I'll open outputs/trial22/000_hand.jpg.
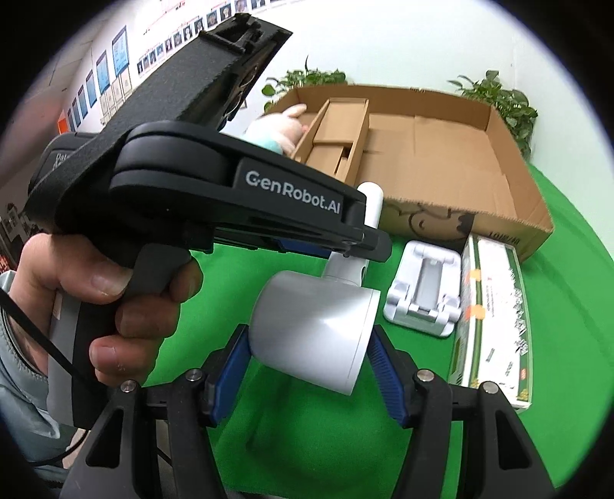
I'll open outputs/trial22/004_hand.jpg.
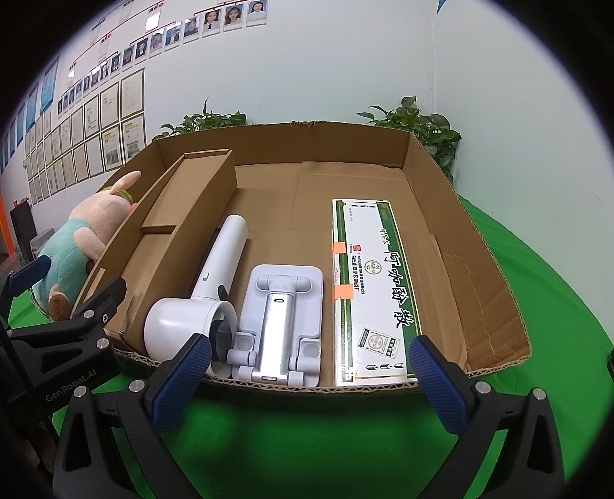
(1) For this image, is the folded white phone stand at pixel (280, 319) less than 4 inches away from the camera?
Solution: Nope
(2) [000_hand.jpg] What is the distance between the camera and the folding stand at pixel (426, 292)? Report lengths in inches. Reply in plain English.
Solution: Along the camera's viewing axis, the folding stand at pixel (426, 292) is 7.0 inches out.
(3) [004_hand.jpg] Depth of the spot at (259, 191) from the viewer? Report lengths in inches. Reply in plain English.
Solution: The distance between the lens and the spot at (259, 191) is 12.7 inches.
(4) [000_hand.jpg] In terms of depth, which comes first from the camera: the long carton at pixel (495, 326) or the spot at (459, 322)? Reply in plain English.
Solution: Looking at the long carton at pixel (495, 326) and the spot at (459, 322), the camera sits closer to the long carton at pixel (495, 326).
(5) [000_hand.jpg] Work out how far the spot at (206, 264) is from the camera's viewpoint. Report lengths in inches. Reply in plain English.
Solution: Seen from the camera, the spot at (206, 264) lies at a depth of 10.8 inches.
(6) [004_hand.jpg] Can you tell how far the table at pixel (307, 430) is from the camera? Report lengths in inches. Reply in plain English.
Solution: From the look of it, the table at pixel (307, 430) is 5.2 inches from the camera.
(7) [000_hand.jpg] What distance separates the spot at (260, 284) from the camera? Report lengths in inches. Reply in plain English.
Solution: Looking through the camera, the spot at (260, 284) is about 9.4 inches away.
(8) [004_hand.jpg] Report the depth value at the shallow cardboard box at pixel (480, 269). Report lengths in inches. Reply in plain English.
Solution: From the lens, the shallow cardboard box at pixel (480, 269) is about 6.5 inches away.
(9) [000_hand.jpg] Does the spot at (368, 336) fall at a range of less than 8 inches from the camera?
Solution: Yep
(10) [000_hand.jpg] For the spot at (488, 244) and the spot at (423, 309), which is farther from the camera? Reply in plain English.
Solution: Of the spot at (488, 244) and the spot at (423, 309), the more distant from the viewpoint is the spot at (488, 244).
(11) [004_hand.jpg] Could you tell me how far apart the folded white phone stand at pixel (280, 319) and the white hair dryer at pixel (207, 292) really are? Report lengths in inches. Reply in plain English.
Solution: The direct distance between the folded white phone stand at pixel (280, 319) and the white hair dryer at pixel (207, 292) works out to 2.3 inches.
